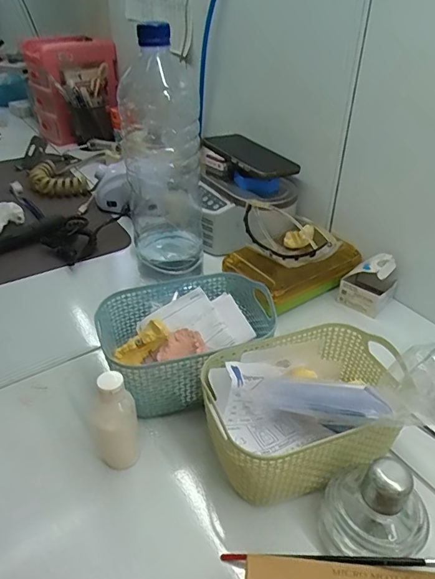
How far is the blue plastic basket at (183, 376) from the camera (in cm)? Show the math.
Edges: (107, 364), (275, 308)
Actual size: about 18.5 cm
Size in the image = sqrt((275 - 107)^2 + (364 - 308)^2) = 177 px
Focal length: about 450 px
Depth = focal length * actual size / size in the image = 450 * 18.5 / 177 = 47.0 cm
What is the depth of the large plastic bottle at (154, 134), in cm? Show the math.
Edges: (151, 22), (174, 275)
Actual size: about 29.6 cm
Size in the image = sqrt((174 - 151)^2 + (275 - 22)^2) = 254 px
Depth = focal length * actual size / size in the image = 450 * 29.6 / 254 = 52.4 cm
